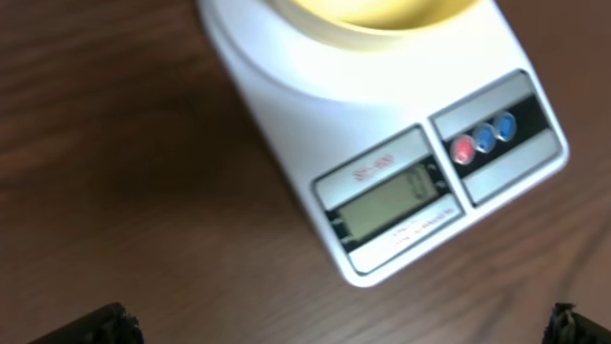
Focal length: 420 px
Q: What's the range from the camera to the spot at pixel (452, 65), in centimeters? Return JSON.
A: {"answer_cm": 22.5}
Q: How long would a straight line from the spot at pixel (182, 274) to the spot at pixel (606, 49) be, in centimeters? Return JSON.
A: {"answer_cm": 29.8}
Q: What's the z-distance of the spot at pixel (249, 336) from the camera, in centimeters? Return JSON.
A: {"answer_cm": 21.6}
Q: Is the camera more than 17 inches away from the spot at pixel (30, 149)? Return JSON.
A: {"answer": false}
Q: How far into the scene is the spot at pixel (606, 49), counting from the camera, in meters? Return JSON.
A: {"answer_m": 0.263}
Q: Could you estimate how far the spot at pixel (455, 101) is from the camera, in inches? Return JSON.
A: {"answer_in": 8.8}
